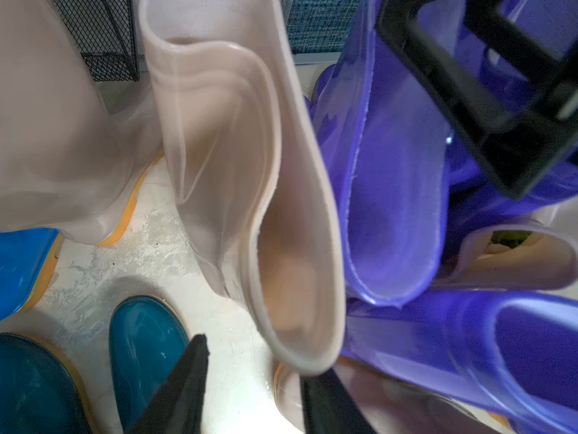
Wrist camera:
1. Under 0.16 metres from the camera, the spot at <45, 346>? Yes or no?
No
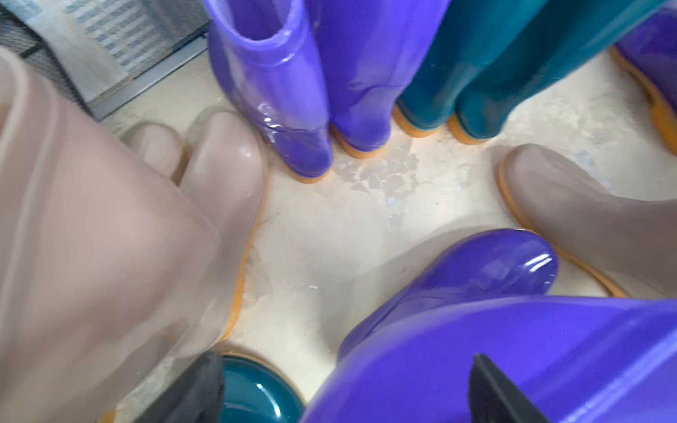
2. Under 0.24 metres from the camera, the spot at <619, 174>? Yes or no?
No
